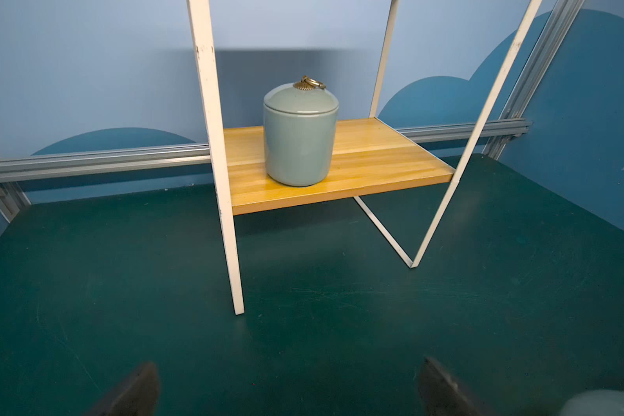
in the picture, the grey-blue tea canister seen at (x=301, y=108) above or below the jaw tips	Above
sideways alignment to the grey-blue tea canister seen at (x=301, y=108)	Right: 12mm
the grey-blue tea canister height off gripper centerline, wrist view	Up: 61mm
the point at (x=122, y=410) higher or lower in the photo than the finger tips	Lower
